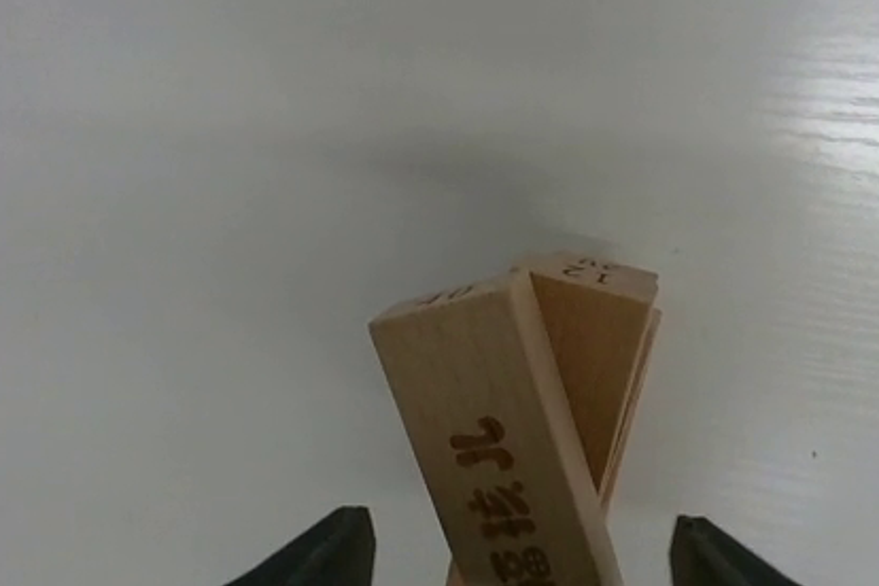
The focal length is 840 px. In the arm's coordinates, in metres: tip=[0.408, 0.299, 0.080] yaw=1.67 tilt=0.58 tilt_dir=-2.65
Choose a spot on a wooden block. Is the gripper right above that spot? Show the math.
Wooden block: at (466, 355)
Where the gripper would land: (515, 530)
Gap right in the image ≈ -0.003 m
Gap up in the image ≈ 0.036 m
Image right, in the arm's axes = (cos(yaw), sin(yaw)) = (cos(1.67), sin(1.67)) = (-0.099, 0.995)
Image up, in the arm's axes = (-sin(yaw), cos(yaw)) = (-0.995, -0.099)
Move = gap right * image right + gap up * image up = -0.003 * (-0.099, 0.995) + 0.036 * (-0.995, -0.099) = (-0.036, -0.007) m
Target = tip + move = (0.408, 0.299) + (-0.036, -0.007) = (0.372, 0.292) m
Length of the move = sqrt((-0.036)^2 + (-0.007)^2) = 0.037 m
Lined up (within 0.02 m)? 0.037 >= 0.02, so no
